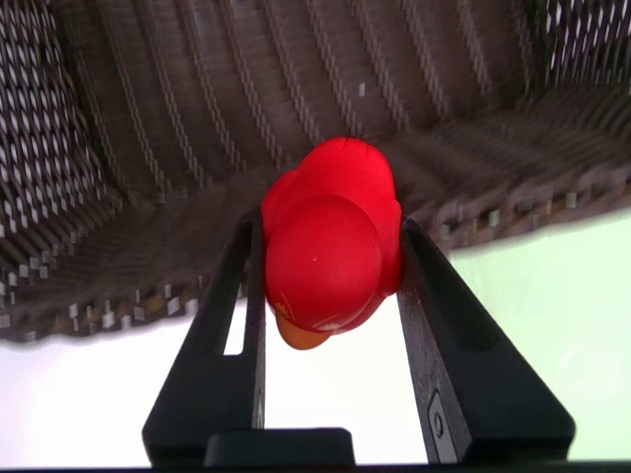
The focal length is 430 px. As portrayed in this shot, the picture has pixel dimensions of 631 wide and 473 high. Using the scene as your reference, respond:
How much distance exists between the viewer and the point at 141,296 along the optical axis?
0.141 m

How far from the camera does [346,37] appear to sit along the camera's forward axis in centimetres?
21.5

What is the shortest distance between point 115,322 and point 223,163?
10.8 cm

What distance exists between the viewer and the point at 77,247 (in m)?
0.186

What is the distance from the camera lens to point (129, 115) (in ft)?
0.730

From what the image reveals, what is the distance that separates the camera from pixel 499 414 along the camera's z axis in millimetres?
66

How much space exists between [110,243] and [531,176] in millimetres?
172

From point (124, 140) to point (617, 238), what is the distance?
0.266 meters

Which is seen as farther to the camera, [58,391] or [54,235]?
[58,391]

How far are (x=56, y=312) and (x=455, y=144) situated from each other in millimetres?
173

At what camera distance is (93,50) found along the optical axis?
0.720ft

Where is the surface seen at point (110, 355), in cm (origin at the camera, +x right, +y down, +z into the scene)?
(-12.6, 7.3, 25.2)

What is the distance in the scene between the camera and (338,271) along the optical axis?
0.093 metres

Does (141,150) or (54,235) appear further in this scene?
(141,150)

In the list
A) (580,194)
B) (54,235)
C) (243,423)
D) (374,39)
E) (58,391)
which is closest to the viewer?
(243,423)

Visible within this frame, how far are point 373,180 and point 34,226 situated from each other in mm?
154

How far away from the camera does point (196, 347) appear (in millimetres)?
78

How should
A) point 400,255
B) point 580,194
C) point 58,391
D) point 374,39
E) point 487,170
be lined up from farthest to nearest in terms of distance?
point 58,391 > point 374,39 > point 487,170 > point 580,194 > point 400,255

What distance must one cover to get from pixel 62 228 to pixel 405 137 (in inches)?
6.69

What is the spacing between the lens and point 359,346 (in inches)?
9.54

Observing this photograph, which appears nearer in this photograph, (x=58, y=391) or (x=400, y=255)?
(x=400, y=255)

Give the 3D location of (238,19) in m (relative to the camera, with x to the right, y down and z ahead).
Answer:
(-0.039, -0.112, 0.216)

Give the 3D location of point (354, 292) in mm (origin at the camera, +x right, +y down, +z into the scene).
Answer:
(9, 12, 95)
